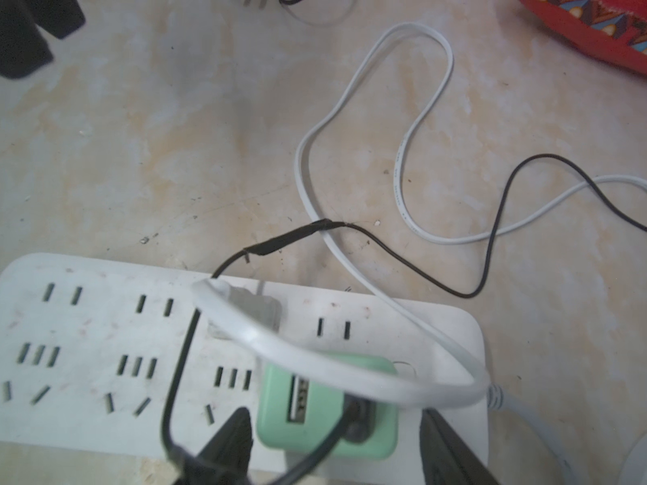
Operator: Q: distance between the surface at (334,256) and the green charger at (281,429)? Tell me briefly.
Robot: Roughly 3.9in.
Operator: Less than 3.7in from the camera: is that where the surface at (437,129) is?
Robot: No
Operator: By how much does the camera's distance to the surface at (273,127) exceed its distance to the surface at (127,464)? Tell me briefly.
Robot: That's about 2.5in.
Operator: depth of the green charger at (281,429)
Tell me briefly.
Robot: Approximately 2.8in.
